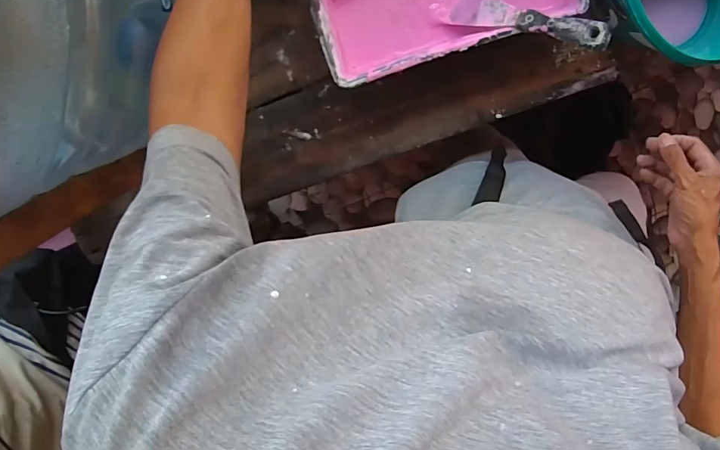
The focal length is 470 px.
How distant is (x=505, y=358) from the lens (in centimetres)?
25.4

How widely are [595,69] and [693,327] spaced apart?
32.8 centimetres

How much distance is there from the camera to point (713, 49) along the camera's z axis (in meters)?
0.342

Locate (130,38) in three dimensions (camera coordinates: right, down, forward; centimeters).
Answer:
(-21.6, -15.5, 36.0)

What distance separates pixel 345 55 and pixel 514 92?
0.678 ft

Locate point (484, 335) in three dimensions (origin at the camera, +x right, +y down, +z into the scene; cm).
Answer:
(6.7, 6.3, 25.0)

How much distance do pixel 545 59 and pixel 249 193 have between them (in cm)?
41.8

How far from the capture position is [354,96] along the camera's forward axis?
1.800 ft

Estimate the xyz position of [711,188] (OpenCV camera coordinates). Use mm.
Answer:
(321, -25, 341)

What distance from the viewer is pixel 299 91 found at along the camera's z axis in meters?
0.561

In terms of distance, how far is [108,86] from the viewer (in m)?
0.359

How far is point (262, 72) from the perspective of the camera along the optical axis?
0.562 m

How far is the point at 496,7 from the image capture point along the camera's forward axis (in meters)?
0.431

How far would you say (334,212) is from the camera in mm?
1416

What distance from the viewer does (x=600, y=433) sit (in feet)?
0.708
